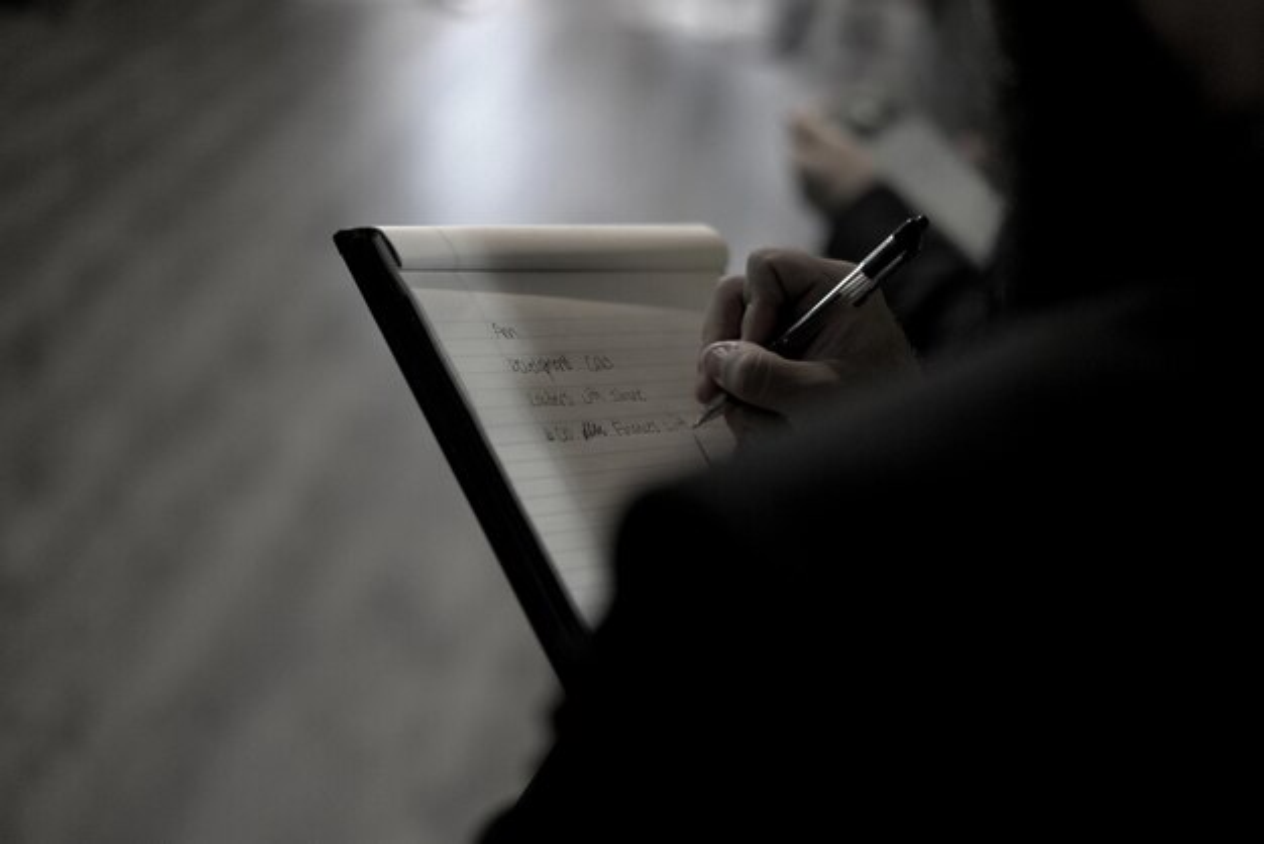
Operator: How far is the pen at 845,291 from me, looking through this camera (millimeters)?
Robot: 897 millimeters
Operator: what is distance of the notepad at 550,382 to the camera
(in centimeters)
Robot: 88.8 centimeters
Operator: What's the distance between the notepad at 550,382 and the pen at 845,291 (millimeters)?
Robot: 140 millimeters
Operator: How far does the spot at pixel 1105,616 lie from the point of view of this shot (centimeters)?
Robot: 59.4 centimeters
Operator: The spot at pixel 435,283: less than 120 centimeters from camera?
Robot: yes
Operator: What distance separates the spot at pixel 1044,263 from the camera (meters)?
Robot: 0.685 meters
